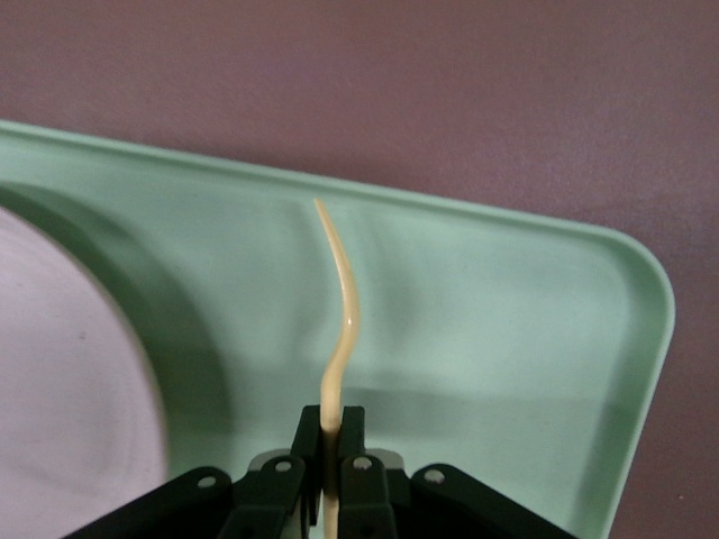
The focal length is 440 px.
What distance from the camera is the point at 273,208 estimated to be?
6.53 inches

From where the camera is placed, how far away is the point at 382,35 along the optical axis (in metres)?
0.16

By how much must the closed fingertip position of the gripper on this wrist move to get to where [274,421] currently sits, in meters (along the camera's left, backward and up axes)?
(0.026, -0.016, -0.003)

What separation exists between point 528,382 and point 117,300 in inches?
6.62

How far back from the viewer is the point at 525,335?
169 millimetres

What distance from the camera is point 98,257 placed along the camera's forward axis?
172mm

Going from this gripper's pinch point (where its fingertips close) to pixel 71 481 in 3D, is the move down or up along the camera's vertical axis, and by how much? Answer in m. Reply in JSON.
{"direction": "down", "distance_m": 0.028}

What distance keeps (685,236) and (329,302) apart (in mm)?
137

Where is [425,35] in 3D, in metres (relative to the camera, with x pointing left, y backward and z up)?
(-0.023, -0.155, 0.085)

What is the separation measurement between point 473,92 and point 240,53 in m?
0.09

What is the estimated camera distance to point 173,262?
171mm

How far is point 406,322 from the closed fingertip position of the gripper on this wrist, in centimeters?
4.9

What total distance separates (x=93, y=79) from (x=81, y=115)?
1.4 cm

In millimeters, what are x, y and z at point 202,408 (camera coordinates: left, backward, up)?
(67, -180, -57)

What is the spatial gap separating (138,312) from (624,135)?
19.8cm

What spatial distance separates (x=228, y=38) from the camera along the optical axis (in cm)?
15.8

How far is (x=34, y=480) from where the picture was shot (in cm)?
18.0

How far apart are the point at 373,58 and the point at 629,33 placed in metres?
0.09

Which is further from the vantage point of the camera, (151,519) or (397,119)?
(397,119)

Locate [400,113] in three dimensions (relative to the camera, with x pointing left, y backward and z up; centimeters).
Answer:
(-1.4, -16.0, 5.8)

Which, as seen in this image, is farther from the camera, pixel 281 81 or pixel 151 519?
pixel 281 81

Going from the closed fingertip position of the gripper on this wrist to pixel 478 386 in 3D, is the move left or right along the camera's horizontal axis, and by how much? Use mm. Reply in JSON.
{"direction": "right", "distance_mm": 57}

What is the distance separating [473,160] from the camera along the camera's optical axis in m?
0.16

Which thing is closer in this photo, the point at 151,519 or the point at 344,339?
the point at 151,519

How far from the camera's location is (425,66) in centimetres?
15.7
